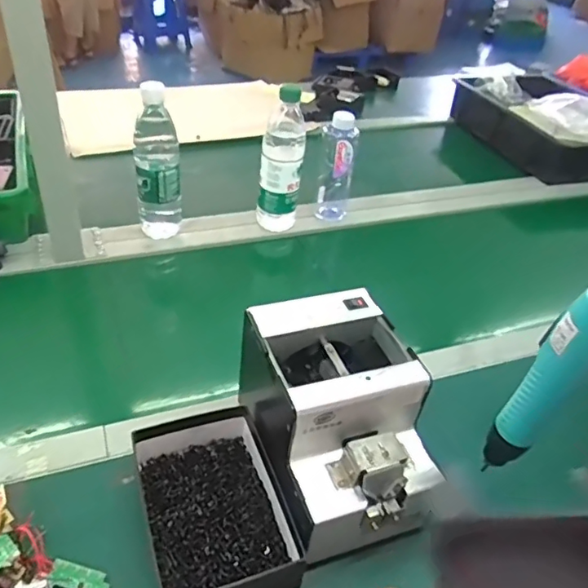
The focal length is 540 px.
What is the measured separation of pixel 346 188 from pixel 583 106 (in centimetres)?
61.4

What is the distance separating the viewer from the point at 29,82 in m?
0.614

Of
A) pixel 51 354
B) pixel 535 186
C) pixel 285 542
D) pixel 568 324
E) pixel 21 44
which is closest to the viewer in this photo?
pixel 568 324

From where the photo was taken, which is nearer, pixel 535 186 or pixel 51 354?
pixel 51 354

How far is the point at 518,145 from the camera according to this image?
1.210m

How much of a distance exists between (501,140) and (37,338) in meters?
1.062

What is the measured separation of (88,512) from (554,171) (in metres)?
1.161

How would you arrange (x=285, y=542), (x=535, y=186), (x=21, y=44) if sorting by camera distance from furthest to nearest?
1. (x=535, y=186)
2. (x=21, y=44)
3. (x=285, y=542)

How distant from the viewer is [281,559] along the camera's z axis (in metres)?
0.459

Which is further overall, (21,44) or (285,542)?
(21,44)

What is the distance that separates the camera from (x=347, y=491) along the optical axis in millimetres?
442

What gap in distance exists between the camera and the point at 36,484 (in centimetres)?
49.8

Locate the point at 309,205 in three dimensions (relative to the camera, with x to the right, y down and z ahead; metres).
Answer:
(0.027, -0.155, 0.947)

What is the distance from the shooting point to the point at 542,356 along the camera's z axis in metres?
0.387

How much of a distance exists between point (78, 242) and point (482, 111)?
0.971 meters

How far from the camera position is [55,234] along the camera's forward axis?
2.418 ft

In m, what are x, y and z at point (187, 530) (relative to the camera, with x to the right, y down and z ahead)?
(-0.093, 0.206, 0.467)

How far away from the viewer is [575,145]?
109.3cm

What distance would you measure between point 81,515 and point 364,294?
1.090 feet

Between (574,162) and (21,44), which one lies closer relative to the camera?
(21,44)

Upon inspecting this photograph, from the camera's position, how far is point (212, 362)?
99.3cm

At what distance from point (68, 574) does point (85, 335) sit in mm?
529

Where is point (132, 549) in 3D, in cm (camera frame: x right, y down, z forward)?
(-13.8, 21.7, 45.5)
